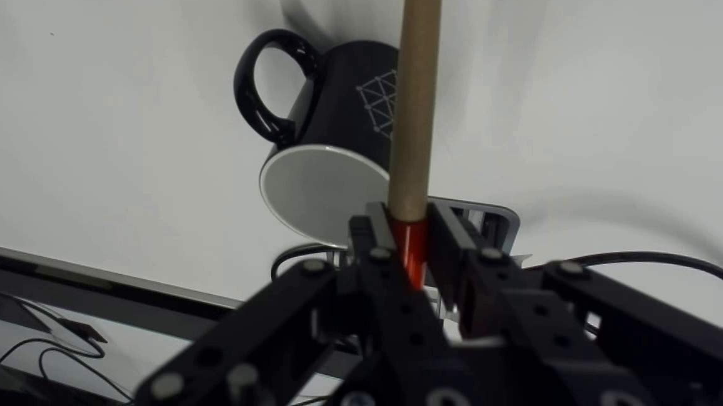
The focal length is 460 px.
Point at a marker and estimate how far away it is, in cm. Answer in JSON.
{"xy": [417, 94], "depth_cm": 14.9}
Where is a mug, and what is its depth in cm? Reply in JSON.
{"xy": [342, 105], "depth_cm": 24.2}
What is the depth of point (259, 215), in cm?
44.6
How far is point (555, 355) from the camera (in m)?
0.083
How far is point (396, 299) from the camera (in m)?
0.101
